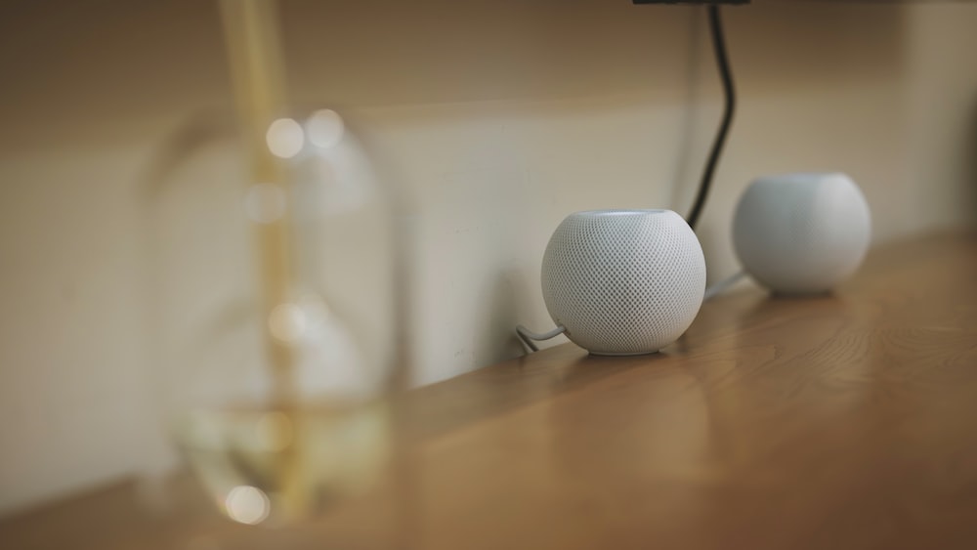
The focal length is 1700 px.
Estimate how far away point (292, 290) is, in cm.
64.6
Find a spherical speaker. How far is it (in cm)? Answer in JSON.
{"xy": [624, 278], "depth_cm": 98.4}
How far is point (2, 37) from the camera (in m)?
0.741
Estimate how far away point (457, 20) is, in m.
0.999
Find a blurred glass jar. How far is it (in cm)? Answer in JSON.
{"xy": [276, 316], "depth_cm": 64.5}
